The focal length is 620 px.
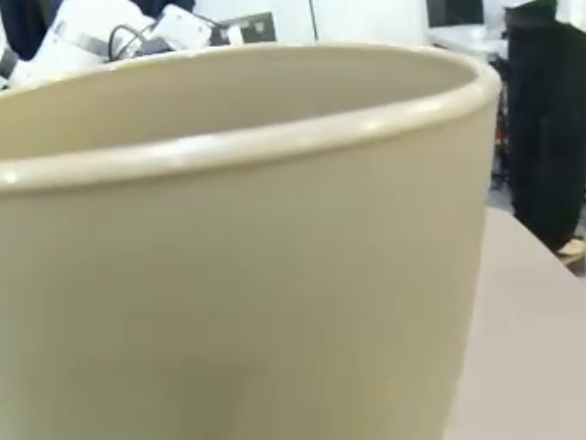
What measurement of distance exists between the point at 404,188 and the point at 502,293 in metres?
0.71

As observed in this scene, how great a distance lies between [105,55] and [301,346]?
0.75 meters

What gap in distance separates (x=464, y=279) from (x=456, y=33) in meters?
3.29

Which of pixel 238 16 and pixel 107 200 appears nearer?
pixel 107 200

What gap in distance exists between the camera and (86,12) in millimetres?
735

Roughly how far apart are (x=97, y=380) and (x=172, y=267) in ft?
0.05

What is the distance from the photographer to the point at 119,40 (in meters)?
0.72

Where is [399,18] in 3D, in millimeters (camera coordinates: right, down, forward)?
(707, -1338, 3936)

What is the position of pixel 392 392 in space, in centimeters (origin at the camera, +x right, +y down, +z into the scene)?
(1.2, 2.0, 7.1)

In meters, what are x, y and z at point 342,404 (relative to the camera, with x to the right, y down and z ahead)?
(0.006, 0.020, 0.067)

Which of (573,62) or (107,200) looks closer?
(107,200)

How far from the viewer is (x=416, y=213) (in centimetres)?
6.3

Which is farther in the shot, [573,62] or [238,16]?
[238,16]

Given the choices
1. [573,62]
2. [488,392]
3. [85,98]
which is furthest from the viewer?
[573,62]

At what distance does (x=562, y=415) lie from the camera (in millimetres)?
526

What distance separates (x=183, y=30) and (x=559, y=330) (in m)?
0.55

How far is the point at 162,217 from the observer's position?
0.05 meters

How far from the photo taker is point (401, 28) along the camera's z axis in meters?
3.97

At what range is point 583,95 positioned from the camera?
6.599 feet

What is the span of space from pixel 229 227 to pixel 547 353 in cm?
63.5

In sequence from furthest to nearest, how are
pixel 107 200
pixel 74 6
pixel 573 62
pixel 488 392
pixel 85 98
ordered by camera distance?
pixel 573 62, pixel 74 6, pixel 488 392, pixel 85 98, pixel 107 200

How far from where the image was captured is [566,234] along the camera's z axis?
2248 millimetres

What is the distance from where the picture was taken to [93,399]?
0.06m
